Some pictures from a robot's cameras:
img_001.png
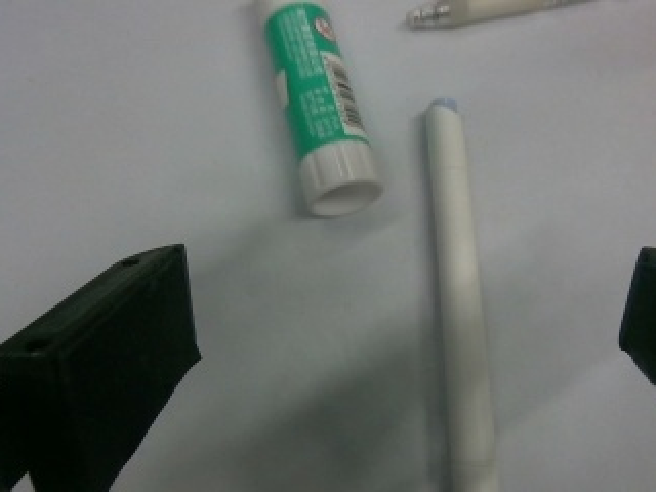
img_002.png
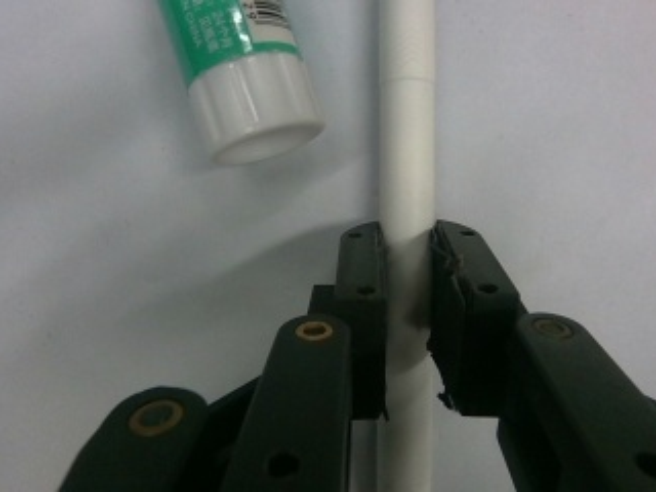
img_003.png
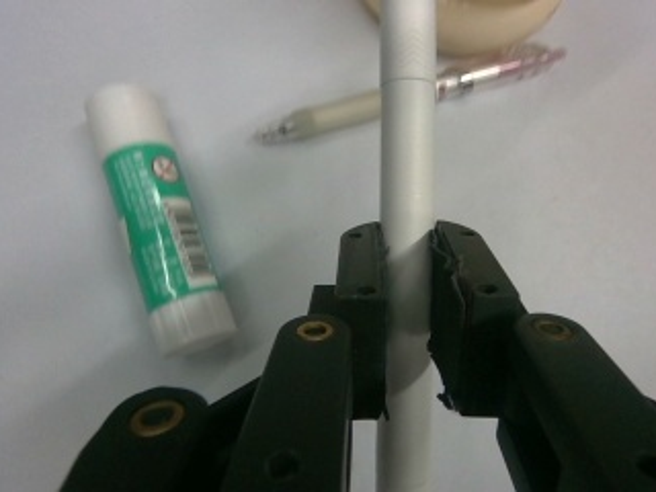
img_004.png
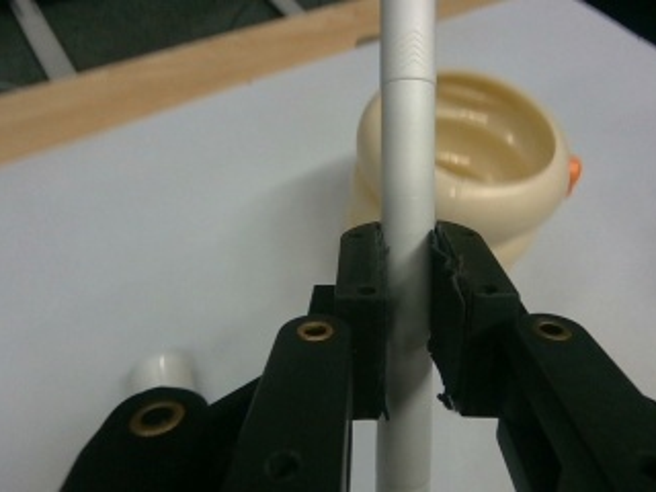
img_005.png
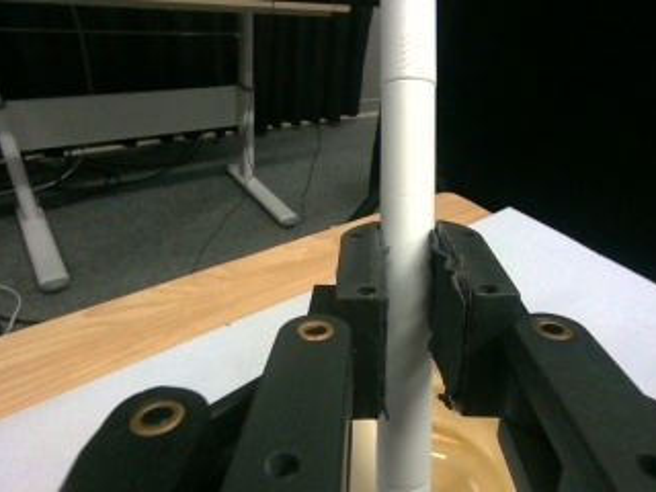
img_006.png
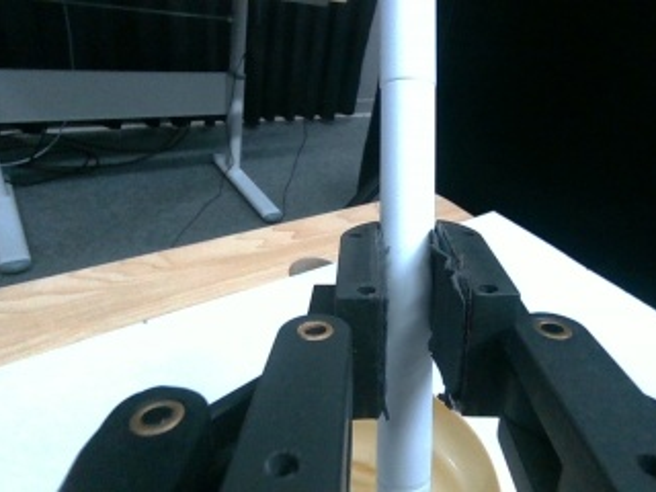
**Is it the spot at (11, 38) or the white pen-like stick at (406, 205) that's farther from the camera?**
The spot at (11, 38)

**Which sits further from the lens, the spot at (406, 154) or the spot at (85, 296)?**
The spot at (85, 296)

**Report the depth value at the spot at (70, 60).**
Roughly 161.1 cm

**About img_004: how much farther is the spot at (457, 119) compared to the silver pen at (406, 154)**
Roughly 15.7 cm

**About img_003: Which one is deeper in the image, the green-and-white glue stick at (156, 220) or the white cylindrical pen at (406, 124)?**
The green-and-white glue stick

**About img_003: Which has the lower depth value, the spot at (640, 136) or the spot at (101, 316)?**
The spot at (101, 316)

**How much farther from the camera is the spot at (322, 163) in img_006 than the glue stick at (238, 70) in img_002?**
200.4 cm

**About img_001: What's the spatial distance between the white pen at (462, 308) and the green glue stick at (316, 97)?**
Roughly 8.0 cm

